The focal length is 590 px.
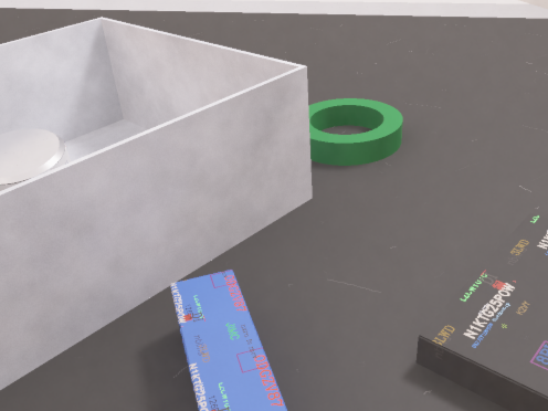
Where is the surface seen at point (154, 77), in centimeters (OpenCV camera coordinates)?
(-12.5, -13.3, 62.2)

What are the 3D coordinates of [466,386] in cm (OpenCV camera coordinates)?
(11.0, 10.3, 33.3)

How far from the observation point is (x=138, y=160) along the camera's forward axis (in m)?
0.379

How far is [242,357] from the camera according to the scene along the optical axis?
0.315m

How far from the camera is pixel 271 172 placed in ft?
1.563

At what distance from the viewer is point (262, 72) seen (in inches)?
19.66

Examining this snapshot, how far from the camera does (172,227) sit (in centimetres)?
41.8

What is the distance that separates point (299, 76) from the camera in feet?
1.522

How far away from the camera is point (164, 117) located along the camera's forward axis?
64.2 cm

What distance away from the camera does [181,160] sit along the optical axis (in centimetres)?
40.5

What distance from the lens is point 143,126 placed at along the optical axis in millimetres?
683

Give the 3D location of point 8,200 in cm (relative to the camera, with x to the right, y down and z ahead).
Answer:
(-14.6, -0.3, 32.5)
